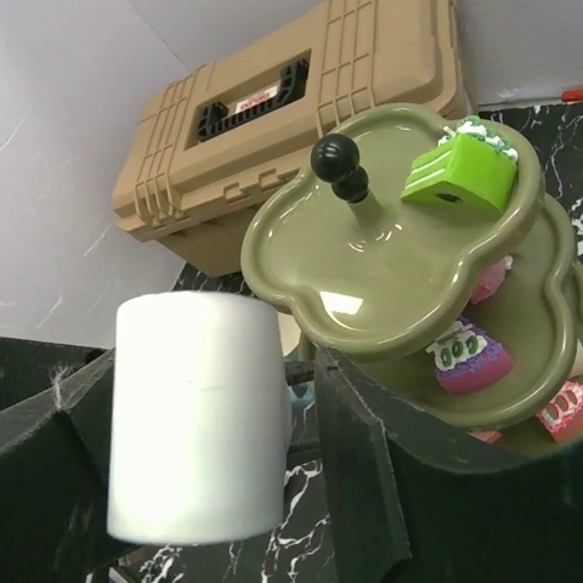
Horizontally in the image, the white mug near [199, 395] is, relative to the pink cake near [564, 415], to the left.
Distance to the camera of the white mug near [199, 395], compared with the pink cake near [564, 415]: closer.
